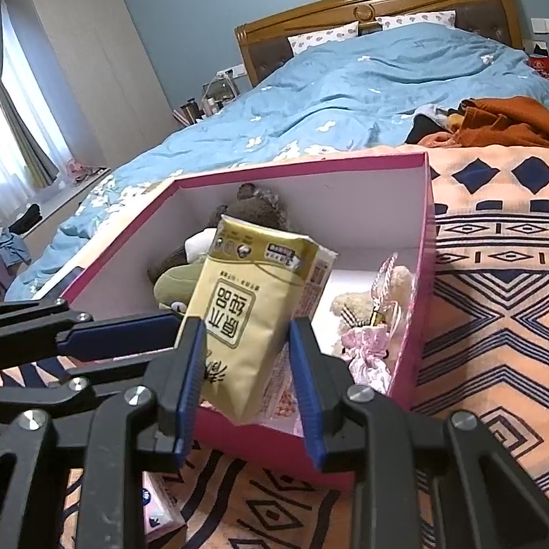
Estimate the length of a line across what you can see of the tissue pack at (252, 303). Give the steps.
Real size ≈ 7.0 cm
Edges: (214, 406), (281, 230)
Size in the image = √((281 - 214)² + (406 - 230)²) = 188 px
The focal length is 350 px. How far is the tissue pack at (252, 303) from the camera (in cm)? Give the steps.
Distance from the camera = focal length × real size / size in the image = 350 × 7.0 / 188 = 13.0 cm
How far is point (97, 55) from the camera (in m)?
2.306
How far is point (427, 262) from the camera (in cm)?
20.5
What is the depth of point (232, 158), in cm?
118.5
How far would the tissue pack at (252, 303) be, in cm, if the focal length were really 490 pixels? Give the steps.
Distance from the camera = focal length × real size / size in the image = 490 × 7.0 / 188 = 18.2 cm
